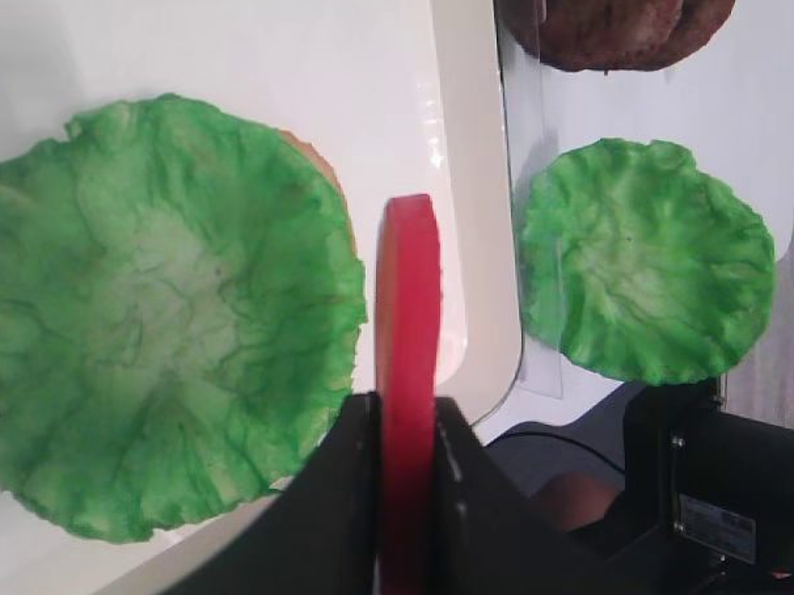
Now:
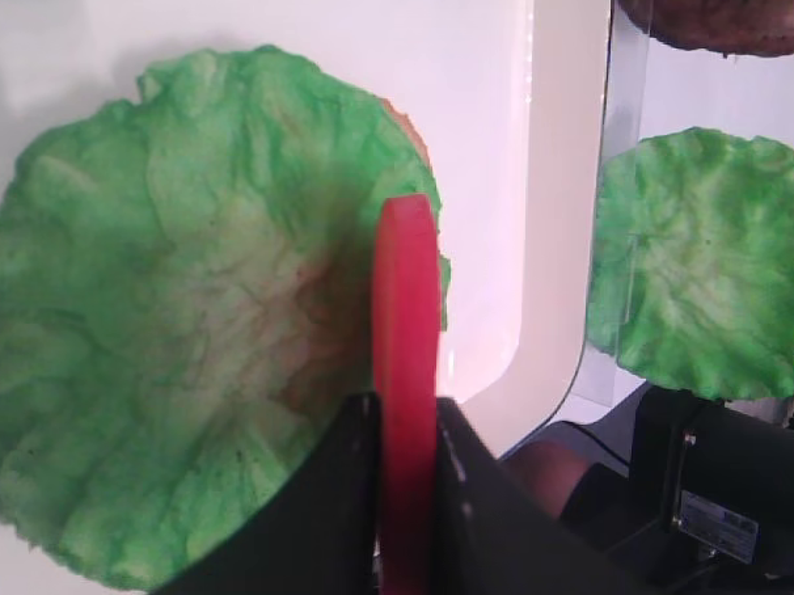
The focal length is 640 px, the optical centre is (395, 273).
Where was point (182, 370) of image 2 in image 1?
[122, 351]
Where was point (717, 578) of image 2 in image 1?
[727, 583]
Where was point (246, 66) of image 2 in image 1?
[152, 110]
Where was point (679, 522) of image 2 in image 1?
[681, 528]
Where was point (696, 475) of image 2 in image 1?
[689, 477]
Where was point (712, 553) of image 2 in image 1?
[721, 559]
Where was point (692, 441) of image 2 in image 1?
[680, 443]
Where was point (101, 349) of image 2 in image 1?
[50, 331]
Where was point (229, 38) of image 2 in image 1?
[154, 94]
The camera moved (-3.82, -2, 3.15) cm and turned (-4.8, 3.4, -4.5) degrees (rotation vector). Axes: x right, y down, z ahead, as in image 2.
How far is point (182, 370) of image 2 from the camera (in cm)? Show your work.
Same point in image 1: (122, 351)
Lens distortion: small
Without the rotation = (122, 351) rotated by (4.8, -3.4, 4.5) degrees = (74, 275)
Shift in x = 74 - 182 = -108 px
Pixels from centre = 74 - 395 = -321 px
Depth = (focal length · move right - pixels from centre · move ahead) / shift = (640 · (-3.82) - (-321) · 3.15) / (-108) = (-2444.8 - (-1011.15)) / (-108) = -1433.65 / (-108) = 13.3 cm
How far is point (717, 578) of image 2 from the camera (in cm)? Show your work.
Same point in image 1: (727, 583)
Lens distortion: small
Without the rotation = (727, 583) rotated by (4.8, -3.4, 4.5) degrees = (648, 534)
Shift in x = 648 - 717 = -69 px
Pixels from centre = 648 - 395 = 253 px
Depth = (focal length · move right - pixels from centre · move ahead) / shift = (640 · (-3.82) - 253 · 3.15) / (-69) = (-2444.8 - 796.95) / (-69) = -3241.75 / (-69) = 47.0 cm
